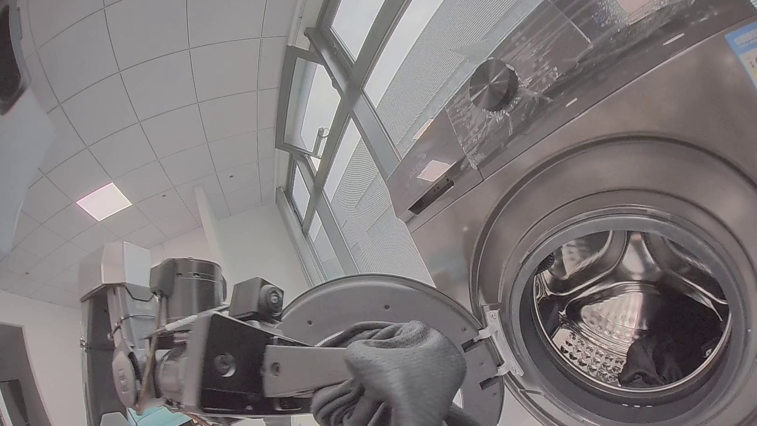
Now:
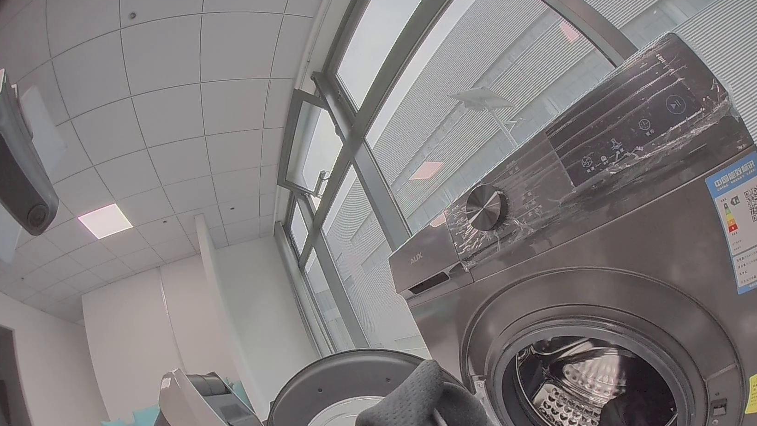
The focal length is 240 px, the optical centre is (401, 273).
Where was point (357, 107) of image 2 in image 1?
[354, 58]
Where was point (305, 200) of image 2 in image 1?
[305, 161]
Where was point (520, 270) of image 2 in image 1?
[537, 153]
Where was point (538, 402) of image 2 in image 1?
[556, 344]
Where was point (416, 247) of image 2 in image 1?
[415, 156]
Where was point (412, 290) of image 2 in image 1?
[413, 209]
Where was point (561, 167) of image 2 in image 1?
[572, 26]
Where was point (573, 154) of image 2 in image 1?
[583, 12]
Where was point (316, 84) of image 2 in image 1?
[310, 39]
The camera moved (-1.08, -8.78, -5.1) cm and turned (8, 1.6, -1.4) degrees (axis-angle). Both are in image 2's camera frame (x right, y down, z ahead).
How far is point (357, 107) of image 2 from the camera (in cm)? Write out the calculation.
Match in image 1: (354, 58)
Lens distortion: too large to triangulate
Depth ≈ 167.1 cm
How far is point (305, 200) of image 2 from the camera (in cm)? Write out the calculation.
Match in image 1: (305, 161)
Lens distortion: too large to triangulate
Depth ≈ 296.8 cm
